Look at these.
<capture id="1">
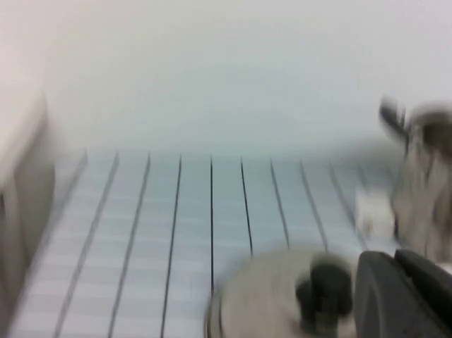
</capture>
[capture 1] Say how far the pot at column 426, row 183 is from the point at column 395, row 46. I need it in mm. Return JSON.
{"result_mm": 236}

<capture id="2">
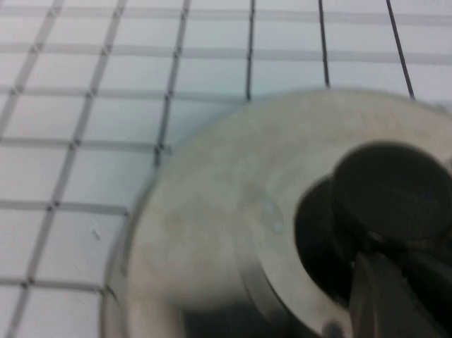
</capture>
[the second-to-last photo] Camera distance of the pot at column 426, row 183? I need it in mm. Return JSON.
{"result_mm": 526}

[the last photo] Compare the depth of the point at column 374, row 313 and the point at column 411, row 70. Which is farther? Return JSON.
{"result": "point at column 411, row 70"}

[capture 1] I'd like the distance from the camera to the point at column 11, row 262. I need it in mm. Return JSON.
{"result_mm": 704}

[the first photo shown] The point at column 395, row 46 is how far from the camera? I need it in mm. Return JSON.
{"result_mm": 645}

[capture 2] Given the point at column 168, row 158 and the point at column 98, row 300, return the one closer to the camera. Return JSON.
{"result": "point at column 98, row 300"}

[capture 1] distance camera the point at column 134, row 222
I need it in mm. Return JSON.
{"result_mm": 564}

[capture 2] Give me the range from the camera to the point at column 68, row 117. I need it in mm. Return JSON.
{"result_mm": 291}

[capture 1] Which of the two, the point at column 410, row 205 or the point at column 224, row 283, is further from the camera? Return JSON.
{"result": "point at column 410, row 205"}

